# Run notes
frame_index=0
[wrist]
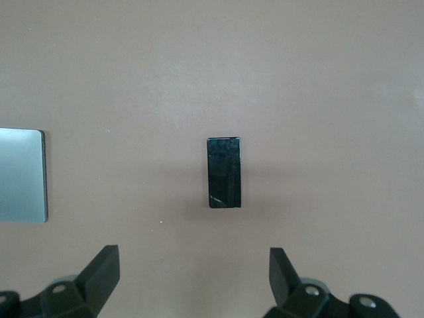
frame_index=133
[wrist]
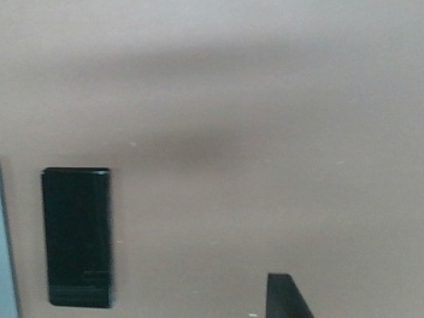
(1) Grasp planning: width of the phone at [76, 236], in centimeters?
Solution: 7.2
